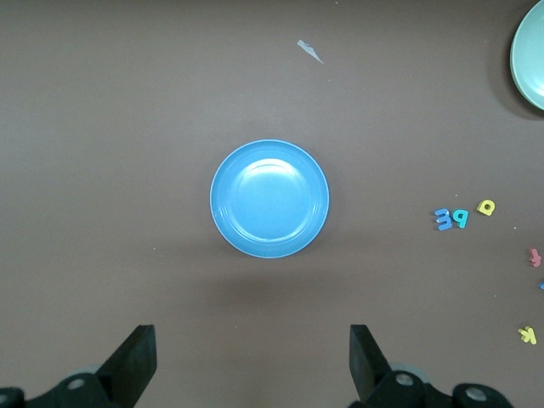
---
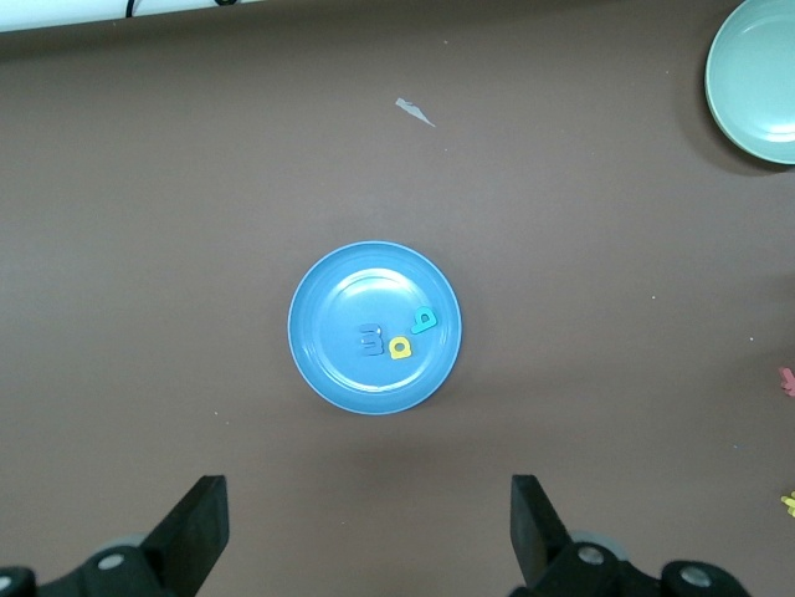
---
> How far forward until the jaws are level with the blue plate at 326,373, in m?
0.392 m
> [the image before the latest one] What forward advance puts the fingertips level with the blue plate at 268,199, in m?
0.403 m
